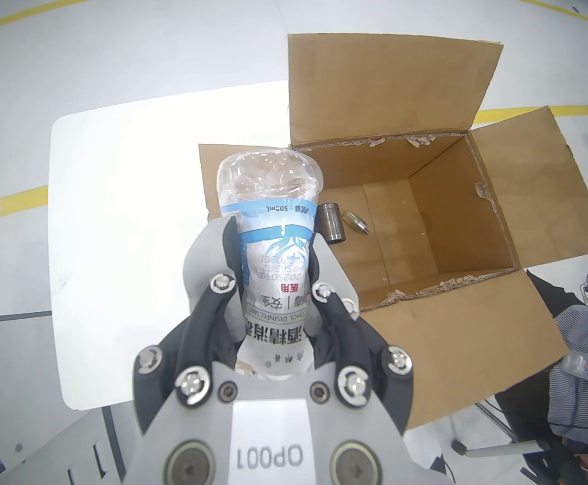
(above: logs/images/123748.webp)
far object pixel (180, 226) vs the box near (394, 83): pixel (180, 226)
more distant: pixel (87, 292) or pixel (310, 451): pixel (87, 292)
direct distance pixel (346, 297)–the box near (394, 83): 30.6 cm
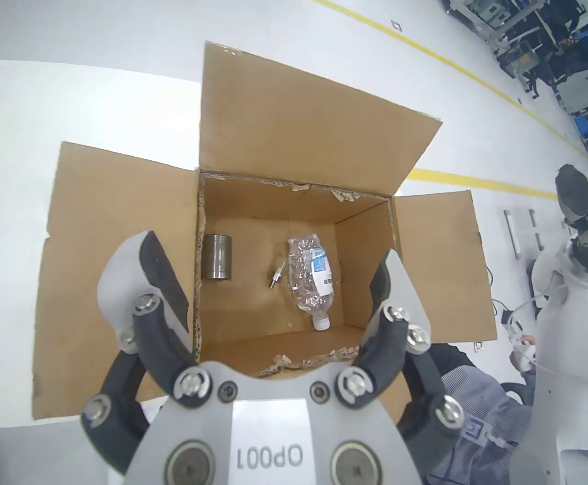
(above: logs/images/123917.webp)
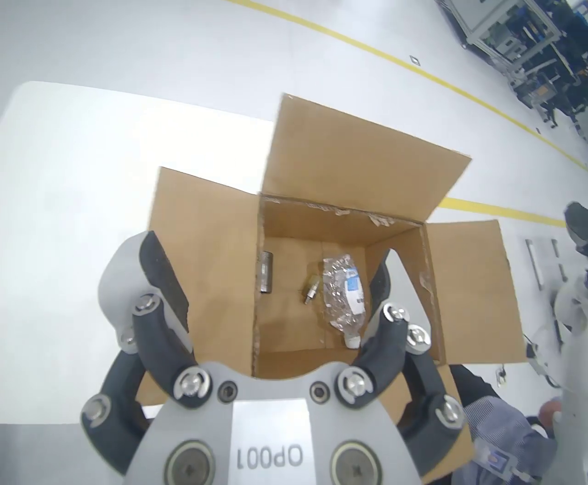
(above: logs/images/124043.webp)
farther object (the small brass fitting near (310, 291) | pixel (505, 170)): pixel (505, 170)
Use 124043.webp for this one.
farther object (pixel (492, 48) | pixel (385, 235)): pixel (492, 48)
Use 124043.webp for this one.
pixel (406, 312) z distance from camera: 8.4 cm
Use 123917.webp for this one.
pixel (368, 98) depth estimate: 23.5 cm
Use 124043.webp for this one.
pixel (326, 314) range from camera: 44.9 cm
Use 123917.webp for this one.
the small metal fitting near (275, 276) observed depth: 40.9 cm
